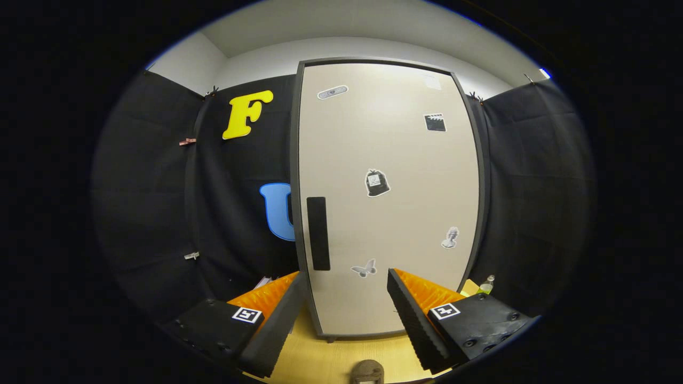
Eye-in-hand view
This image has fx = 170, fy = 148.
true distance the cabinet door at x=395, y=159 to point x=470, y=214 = 0.195 m
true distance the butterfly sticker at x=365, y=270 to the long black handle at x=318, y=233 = 0.122 m
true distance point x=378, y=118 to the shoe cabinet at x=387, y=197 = 0.162 m
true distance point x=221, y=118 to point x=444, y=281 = 1.173 m
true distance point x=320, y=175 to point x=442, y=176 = 0.216 m
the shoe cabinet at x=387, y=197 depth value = 0.287 m
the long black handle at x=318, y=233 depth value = 0.300 m
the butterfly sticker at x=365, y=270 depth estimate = 0.304 m
